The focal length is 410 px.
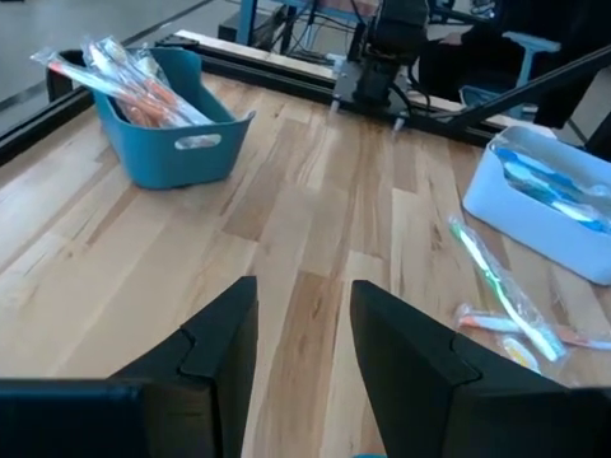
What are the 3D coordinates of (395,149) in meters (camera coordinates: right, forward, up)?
(0.133, 0.635, 0.120)

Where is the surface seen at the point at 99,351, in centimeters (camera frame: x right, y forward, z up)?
(-14.6, 27.8, -8.7)

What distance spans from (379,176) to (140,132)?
315 millimetres

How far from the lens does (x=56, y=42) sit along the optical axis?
2.835 m

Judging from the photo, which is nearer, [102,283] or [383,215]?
[102,283]

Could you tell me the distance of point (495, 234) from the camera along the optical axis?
1.690 feet

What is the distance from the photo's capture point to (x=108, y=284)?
1.060 ft

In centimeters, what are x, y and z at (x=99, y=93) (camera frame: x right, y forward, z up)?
(-21.5, 41.2, 14.2)

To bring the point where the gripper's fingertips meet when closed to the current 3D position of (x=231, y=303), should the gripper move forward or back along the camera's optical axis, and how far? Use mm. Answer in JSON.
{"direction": "back", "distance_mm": 23}

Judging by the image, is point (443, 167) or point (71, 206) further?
point (443, 167)

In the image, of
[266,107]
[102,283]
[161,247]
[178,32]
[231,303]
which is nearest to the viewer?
[231,303]

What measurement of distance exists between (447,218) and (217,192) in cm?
27.9

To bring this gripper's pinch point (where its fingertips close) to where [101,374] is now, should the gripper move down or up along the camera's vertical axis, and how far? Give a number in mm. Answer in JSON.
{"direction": "down", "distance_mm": 79}

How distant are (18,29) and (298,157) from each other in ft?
11.228

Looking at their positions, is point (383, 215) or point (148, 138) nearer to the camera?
point (148, 138)

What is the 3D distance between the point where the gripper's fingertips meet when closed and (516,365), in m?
0.055

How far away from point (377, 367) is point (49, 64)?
0.430 metres

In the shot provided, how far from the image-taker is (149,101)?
0.427 meters

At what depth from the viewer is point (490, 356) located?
6.8cm

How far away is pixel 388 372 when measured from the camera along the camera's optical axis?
0.081m

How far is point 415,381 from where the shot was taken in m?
0.071

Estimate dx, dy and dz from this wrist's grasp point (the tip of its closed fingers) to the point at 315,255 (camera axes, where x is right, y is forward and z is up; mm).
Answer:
(8, 300, -6)

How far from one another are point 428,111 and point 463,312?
0.432 meters

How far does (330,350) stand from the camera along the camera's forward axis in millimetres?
329

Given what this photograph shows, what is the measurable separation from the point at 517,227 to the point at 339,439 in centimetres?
34.9

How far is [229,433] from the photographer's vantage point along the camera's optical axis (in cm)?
6.8

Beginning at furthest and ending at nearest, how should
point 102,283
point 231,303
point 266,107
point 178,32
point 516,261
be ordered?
point 178,32, point 266,107, point 516,261, point 102,283, point 231,303
